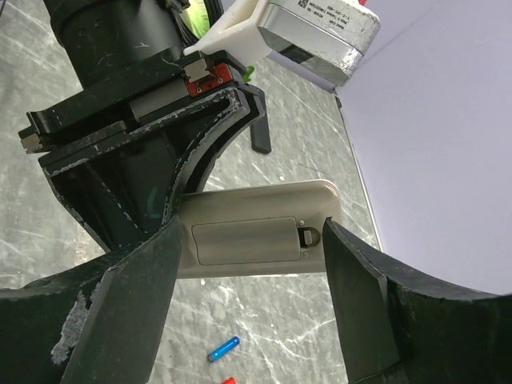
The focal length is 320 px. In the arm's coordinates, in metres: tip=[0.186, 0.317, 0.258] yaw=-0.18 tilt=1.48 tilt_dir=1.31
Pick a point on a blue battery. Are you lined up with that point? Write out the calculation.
Blue battery: pixel (225, 348)
Spot straight below the gripper: (228, 242)
Offset right in the image: about 0.142 m
Offset up in the image: about -0.021 m
Image right, in the arm's axes = (cos(yaw), sin(yaw)) = (cos(-0.18), sin(-0.18)) = (0.984, -0.179)
Image up, in the arm's axes = (-sin(yaw), cos(yaw)) = (0.179, 0.984)
Move = offset right * image right + offset up * image up = 0.142 * (0.984, -0.179) + (-0.021) * (0.179, 0.984) = (0.136, -0.046) m
Goal = tip + move = (0.186, 0.317) + (0.136, -0.046) = (0.322, 0.271) m
Distance to move = sqrt(0.136^2 + (-0.046)^2) = 0.144 m
Lined up (within 0.02 m)? 0.144 >= 0.02, so no
